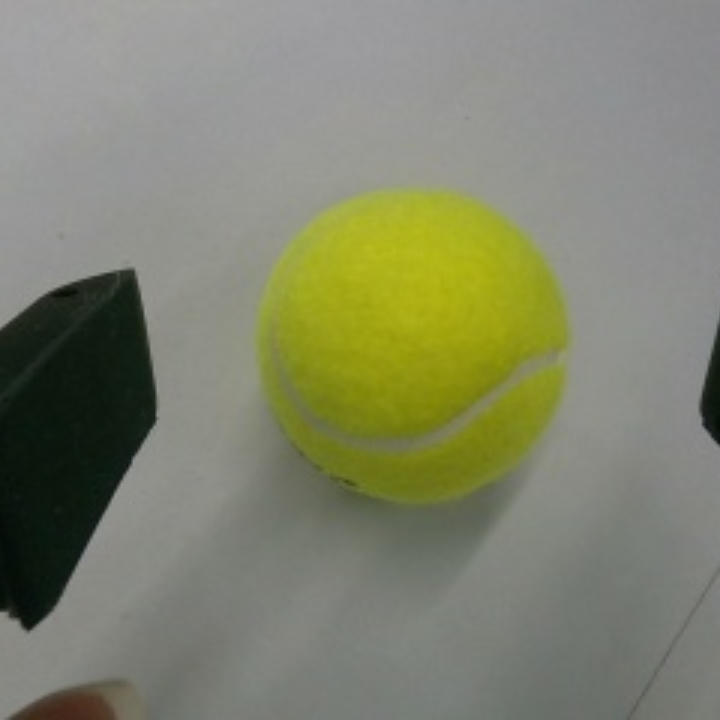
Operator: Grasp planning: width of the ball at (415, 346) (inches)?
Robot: 2.3 in
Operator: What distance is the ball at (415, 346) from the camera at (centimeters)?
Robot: 11.0 cm from the camera.
